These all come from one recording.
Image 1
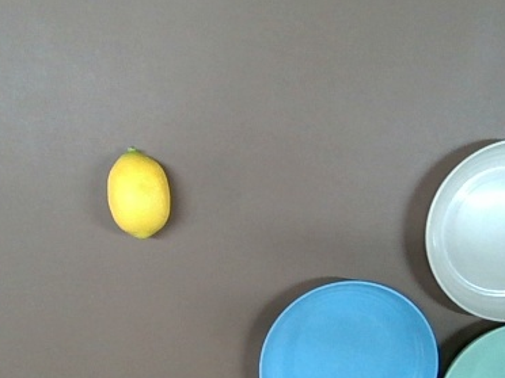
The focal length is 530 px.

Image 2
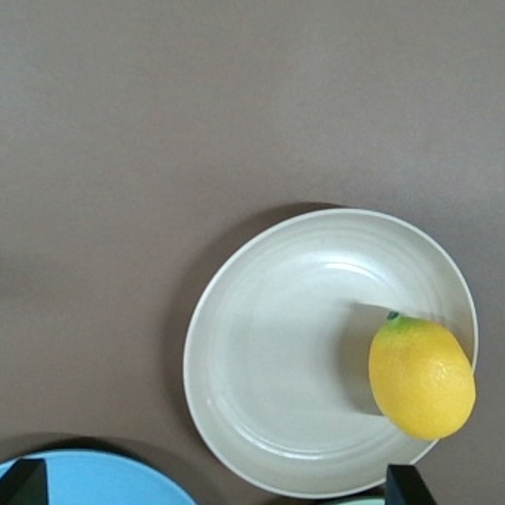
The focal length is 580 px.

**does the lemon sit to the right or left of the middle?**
Right.

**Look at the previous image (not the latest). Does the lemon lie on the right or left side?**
Left.

